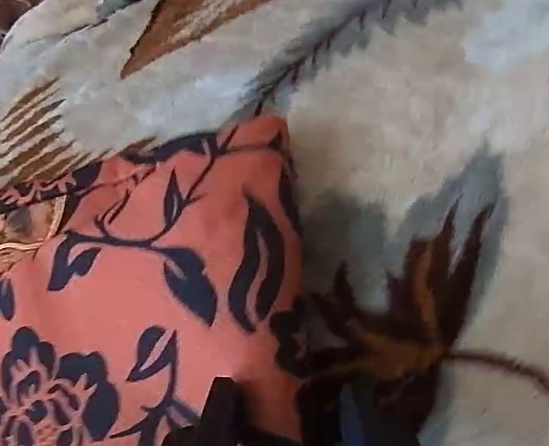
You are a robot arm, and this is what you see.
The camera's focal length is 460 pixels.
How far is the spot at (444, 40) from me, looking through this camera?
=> 7.9 in
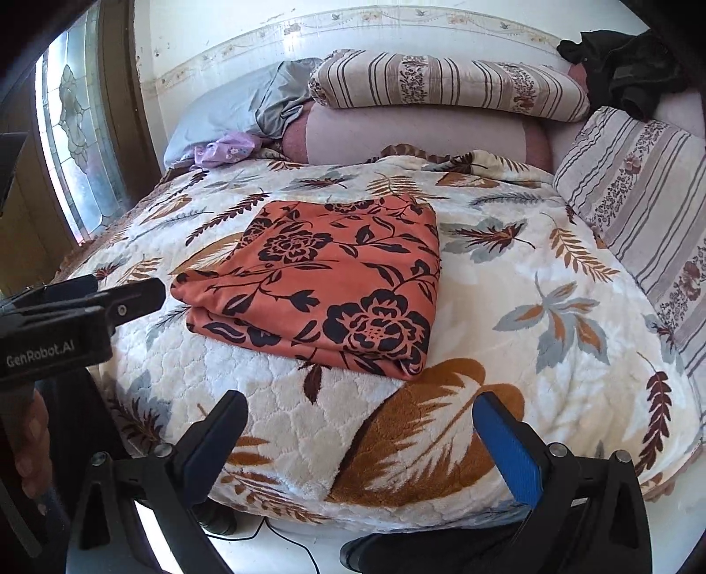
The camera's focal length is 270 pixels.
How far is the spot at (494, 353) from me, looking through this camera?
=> 8.7 in
